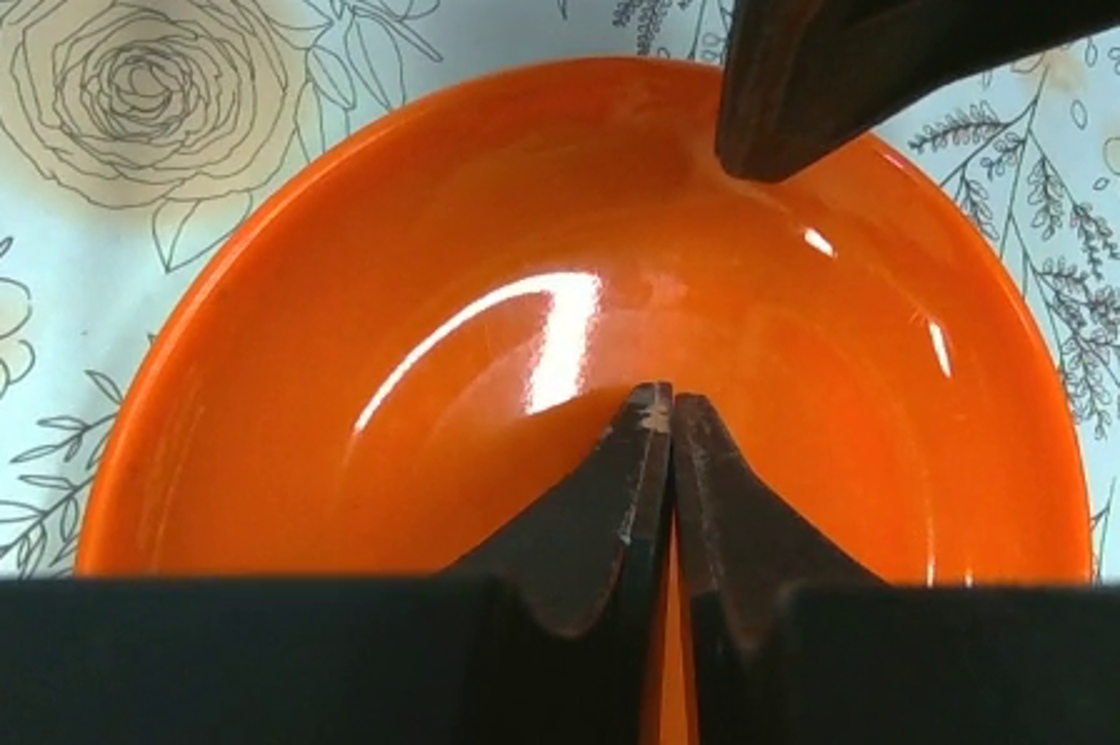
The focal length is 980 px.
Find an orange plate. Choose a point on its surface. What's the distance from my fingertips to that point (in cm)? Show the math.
Where the fingertips would meet: pixel (671, 412), depth ≈ 14.9 cm
Orange plate: pixel (413, 341), depth ≈ 14.1 cm
Ahead = object depth − fingertip depth = 14.1 − 14.9 = -0.8 cm
Right of the fingertips ≈ -3.7 cm
Down from the fingertips ≈ -1.1 cm
Total distance = √(ahead² + right² + down²) = √((-0.8)² + (-3.7)² + (-1.1)²) = 3.9 cm
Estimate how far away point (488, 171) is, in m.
0.141
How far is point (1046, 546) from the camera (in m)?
0.165
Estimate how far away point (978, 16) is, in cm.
11.0
